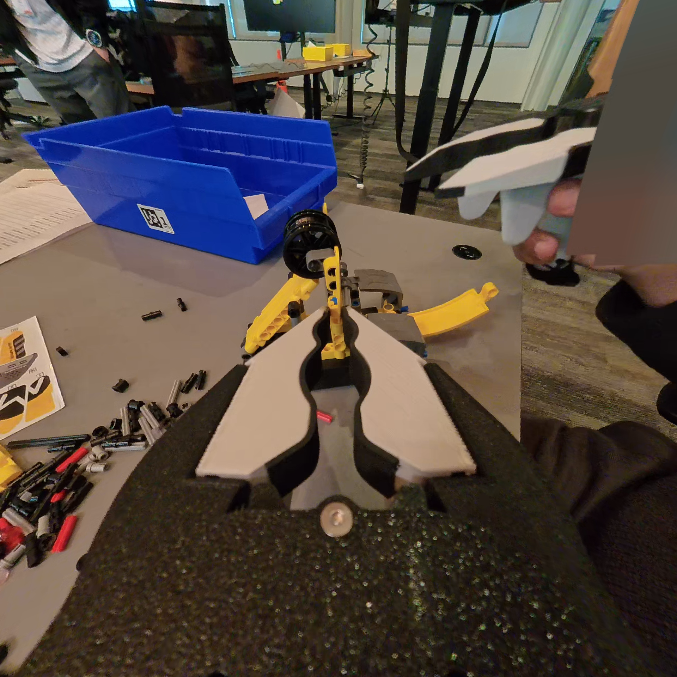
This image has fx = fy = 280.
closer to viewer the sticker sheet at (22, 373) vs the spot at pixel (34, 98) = sticker sheet at (22, 373)
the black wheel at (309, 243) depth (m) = 0.145
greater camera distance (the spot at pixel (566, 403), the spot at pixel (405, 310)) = spot at pixel (566, 403)
